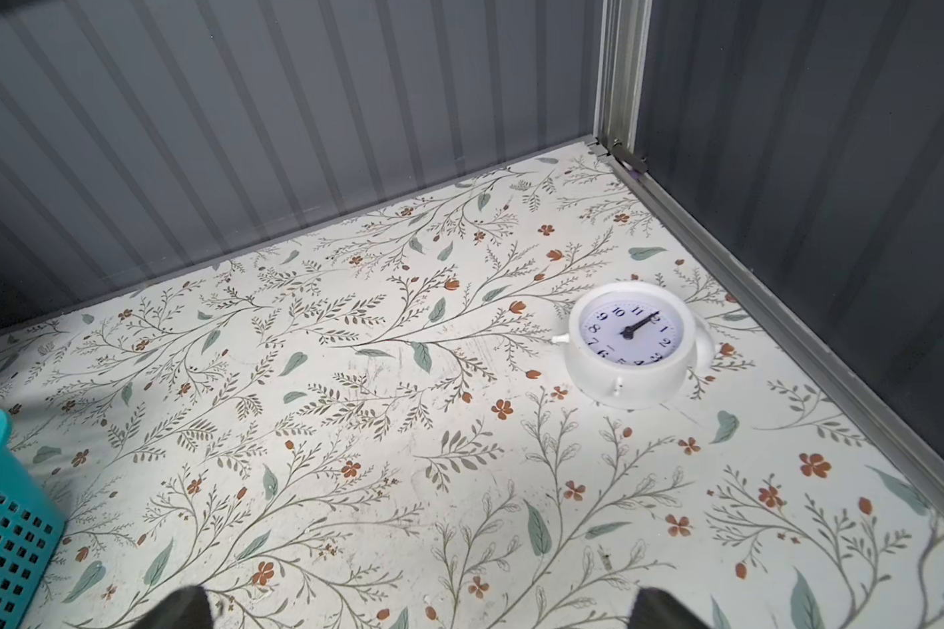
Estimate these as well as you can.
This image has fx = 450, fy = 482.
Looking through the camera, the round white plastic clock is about 13.0in away.
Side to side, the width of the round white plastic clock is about 3.7in.
